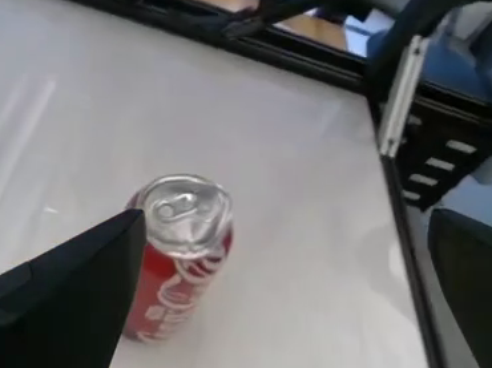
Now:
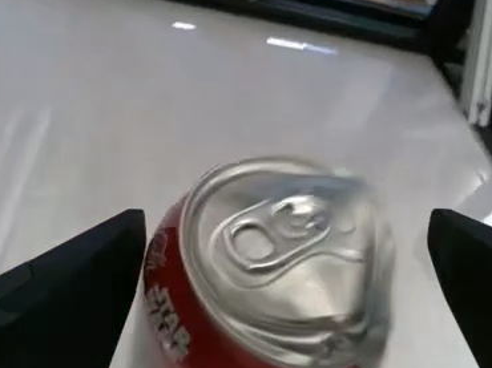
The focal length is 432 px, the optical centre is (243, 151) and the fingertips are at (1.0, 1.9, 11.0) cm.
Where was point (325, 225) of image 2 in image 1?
[195, 206]
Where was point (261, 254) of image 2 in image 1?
[168, 215]
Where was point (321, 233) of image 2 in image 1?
[193, 209]
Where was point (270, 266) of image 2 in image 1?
[170, 220]
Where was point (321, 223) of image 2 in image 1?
[194, 206]
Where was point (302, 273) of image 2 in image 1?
[182, 224]
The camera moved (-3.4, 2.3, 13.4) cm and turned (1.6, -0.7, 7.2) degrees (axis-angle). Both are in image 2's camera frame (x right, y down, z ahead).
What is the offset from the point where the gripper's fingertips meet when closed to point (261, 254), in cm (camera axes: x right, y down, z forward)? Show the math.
Same point in image 1: (168, 215)
Lens distortion: small
Corrected for the turn = (168, 215) rotated by (-1.6, 0.7, -7.2) degrees = (182, 236)
Shift in x = 182 - 261 = -79 px
Pixels from centre = 182 - 243 = -61 px
Depth = (focal length * move right - pixels from centre * move ahead) / shift = (432 * (-3.4) - (-61) * 13.4) / (-79) = (-1468.8 - (-817.4)) / (-79) = -651.4 / (-79) = 8.2 cm
Right of the camera = (x - centre x) * depth / focal length = (261 - 243) * 8.2 / 432 = 0.3 cm
Down from the camera = (y - centre y) * depth / focal length = (254 - 151) * 8.2 / 432 = 2.0 cm
From the fingertips = (right, down, depth) - fingertips = (0.3, 2.0, 8.2) - (1.0, 1.9, 11.0) = (-0.7, 0.1, -2.8) cm
If I closed now, would that point be between the fingertips? maybe
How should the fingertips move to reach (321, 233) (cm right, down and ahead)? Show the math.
Same point in image 1: (193, 209)
Lens distortion: small
Corrected for the turn = (193, 209) rotated by (-1.6, 0.7, -7.2) degrees = (207, 227)
Shift in x = 207 - 321 = -114 px
Pixels from centre = 207 - 243 = -36 px
Depth = (focal length * move right - pixels from centre * move ahead) / shift = (432 * (-3.4) - (-36) * 13.4) / (-114) = (-1468.8 - (-482.4)) / (-114) = -986.4 / (-114) = 8.7 cm
Right of the camera = (x - centre x) * depth / focal length = (321 - 243) * 8.7 / 432 = 1.6 cm
Down from the camera = (y - centre y) * depth / focal length = (233 - 151) * 8.7 / 432 = 1.7 cm
From the fingertips = (right, down, depth) - fingertips = (1.6, 1.7, 8.7) - (1.0, 1.9, 11.0) = (0.6, -0.2, -2.3) cm
If I closed now, would that point be between the fingertips? maybe
